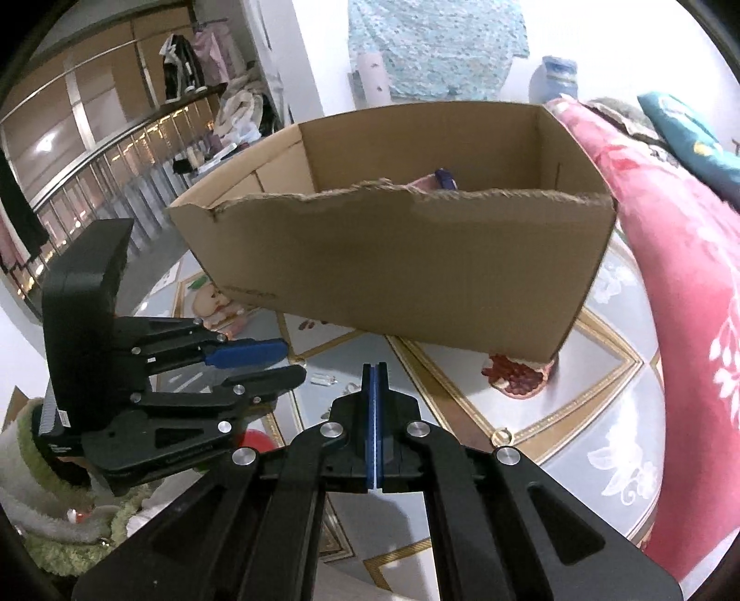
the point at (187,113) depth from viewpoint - 168.9 cm.
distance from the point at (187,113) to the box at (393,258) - 288.1 cm.
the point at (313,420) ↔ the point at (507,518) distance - 13.5 cm.
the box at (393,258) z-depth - 13.4 cm.
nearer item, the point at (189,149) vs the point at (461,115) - The point at (461,115).
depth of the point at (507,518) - 4.6 cm.
